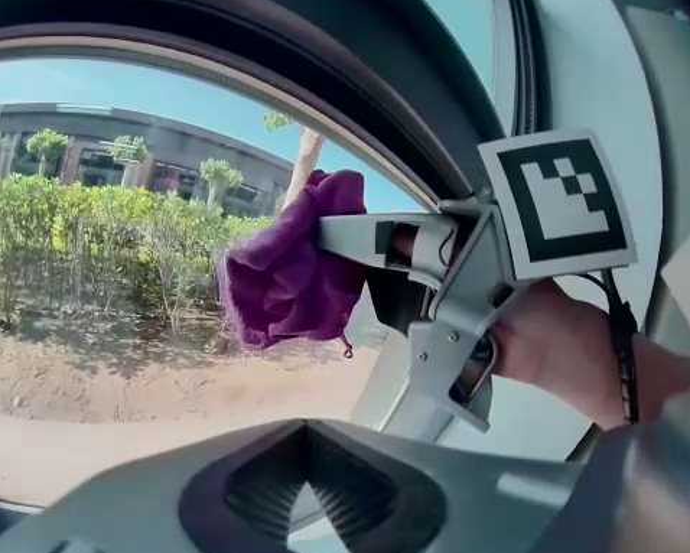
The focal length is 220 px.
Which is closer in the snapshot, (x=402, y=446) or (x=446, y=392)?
(x=402, y=446)

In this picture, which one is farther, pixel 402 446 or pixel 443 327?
pixel 443 327

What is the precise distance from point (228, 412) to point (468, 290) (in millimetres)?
829

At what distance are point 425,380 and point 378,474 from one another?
79 millimetres

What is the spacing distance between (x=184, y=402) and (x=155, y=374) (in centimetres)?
20.0

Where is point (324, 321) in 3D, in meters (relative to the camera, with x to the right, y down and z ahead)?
(-0.016, 0.035, 0.170)

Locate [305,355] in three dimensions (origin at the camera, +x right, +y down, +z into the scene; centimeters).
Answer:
(-23.1, 48.0, 124.0)

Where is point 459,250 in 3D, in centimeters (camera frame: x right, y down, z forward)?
(6.1, -1.5, 11.4)

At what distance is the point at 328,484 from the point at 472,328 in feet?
0.332

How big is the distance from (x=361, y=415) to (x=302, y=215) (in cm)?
61.5

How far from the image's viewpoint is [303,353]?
1265 millimetres

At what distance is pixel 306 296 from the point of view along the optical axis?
0.166m

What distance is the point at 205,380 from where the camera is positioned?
71.0cm

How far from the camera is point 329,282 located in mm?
171

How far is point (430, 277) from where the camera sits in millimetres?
124

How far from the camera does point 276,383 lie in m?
0.880

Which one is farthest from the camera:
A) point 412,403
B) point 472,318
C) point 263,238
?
point 412,403

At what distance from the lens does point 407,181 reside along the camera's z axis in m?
0.283

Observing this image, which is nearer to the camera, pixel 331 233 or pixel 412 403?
pixel 331 233

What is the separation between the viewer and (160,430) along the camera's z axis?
351 millimetres

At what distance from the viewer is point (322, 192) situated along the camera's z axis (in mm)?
168

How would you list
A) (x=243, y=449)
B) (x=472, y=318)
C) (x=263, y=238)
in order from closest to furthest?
(x=243, y=449) → (x=472, y=318) → (x=263, y=238)

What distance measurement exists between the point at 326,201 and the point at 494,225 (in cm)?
11.5
